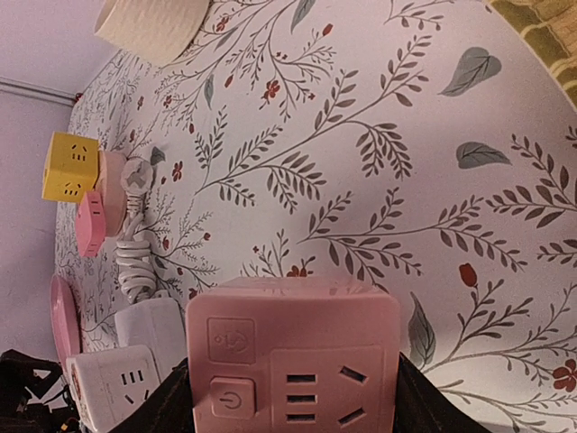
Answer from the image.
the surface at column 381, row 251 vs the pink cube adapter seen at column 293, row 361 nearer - the pink cube adapter seen at column 293, row 361
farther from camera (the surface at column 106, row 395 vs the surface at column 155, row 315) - the surface at column 155, row 315
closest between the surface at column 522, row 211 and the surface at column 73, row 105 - the surface at column 522, row 211
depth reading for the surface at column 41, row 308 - 0.61m
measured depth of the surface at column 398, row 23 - 0.13m
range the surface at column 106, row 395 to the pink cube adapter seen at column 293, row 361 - 0.16m
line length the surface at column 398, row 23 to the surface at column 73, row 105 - 0.86m
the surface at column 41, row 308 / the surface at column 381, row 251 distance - 0.89m
